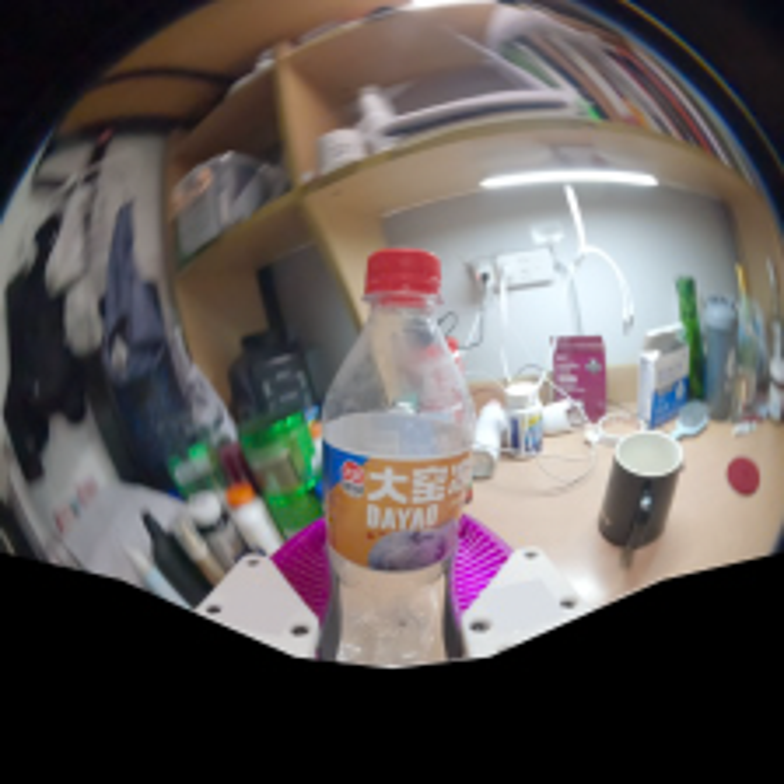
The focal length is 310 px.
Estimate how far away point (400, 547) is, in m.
0.09
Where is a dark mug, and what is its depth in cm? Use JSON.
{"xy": [621, 523], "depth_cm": 22.7}
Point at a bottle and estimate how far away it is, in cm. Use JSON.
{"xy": [397, 411], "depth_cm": 8.4}
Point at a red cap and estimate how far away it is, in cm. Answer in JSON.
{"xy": [397, 271], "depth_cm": 9.1}
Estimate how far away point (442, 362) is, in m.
0.09
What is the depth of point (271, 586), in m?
0.07
